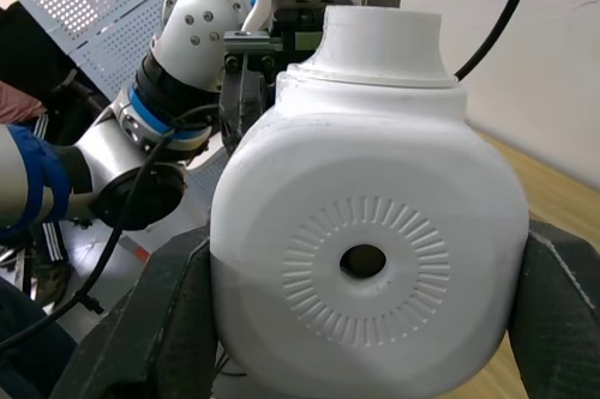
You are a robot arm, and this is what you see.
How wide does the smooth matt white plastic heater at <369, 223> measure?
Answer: Around 2.2 inches
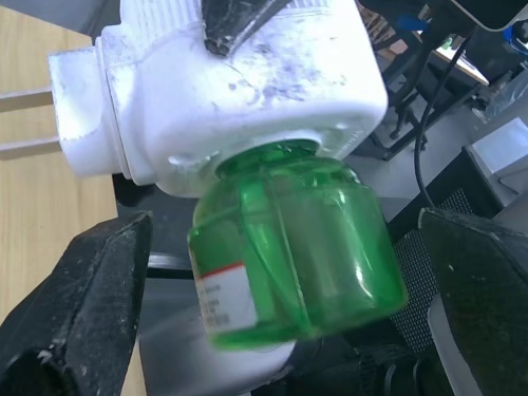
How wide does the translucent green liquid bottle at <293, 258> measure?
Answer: Around 1.7 inches
